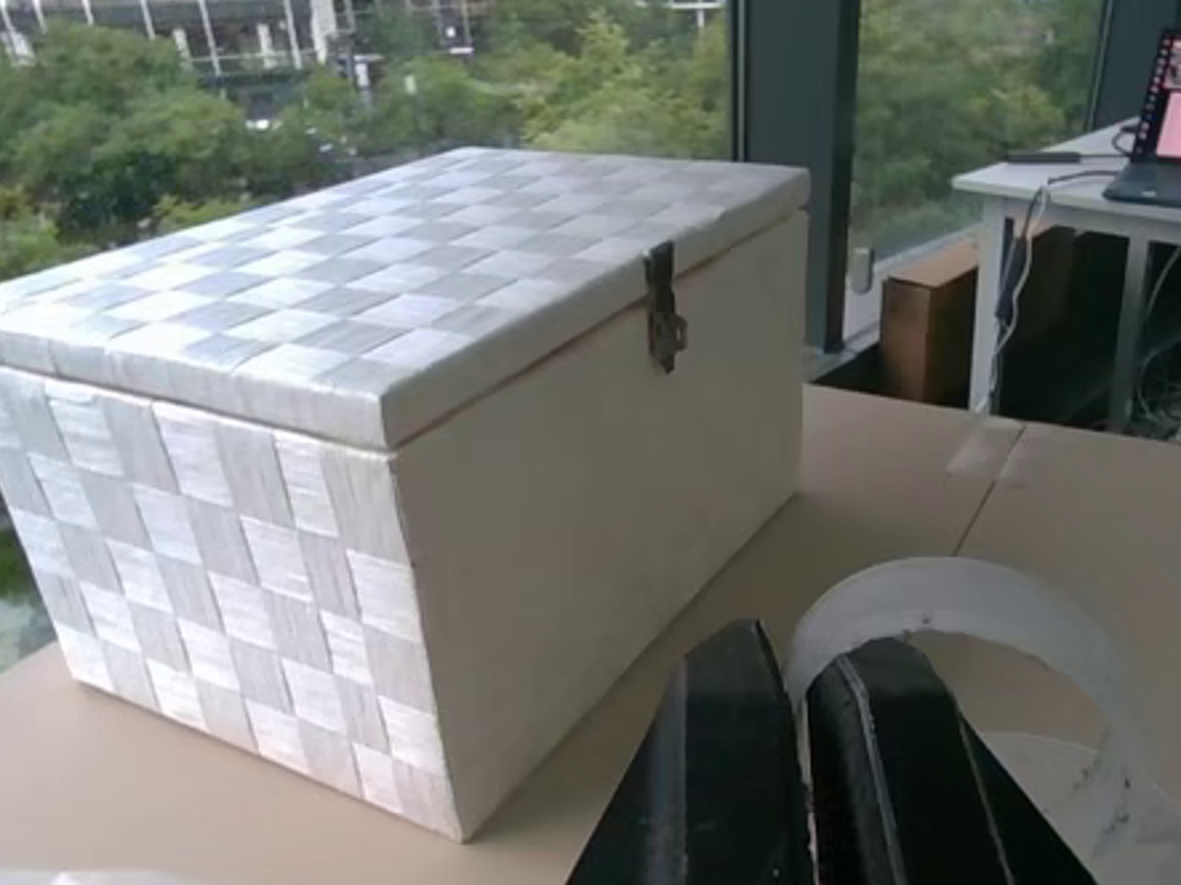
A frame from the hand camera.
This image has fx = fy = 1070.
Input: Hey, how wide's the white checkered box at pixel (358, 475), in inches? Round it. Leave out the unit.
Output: 14
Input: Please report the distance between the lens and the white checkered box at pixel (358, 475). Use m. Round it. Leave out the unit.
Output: 0.30
